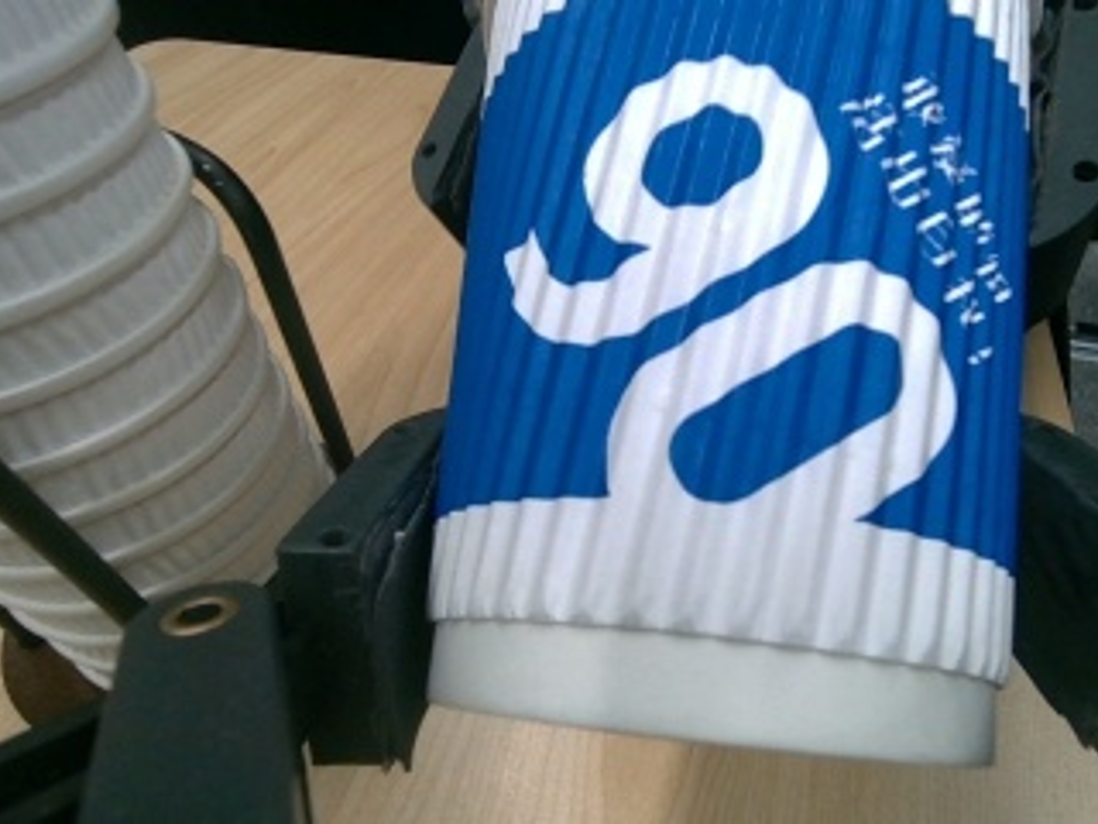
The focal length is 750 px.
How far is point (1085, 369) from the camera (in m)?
1.218
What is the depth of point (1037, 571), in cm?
8.3
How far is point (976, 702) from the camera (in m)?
0.063
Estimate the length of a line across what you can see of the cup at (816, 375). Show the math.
True size ≈ 5.2 cm
Opposite edges: (459, 361), (1018, 383)
Size in the image = √((1018 - 459)² + (383 - 361)²) = 559 px
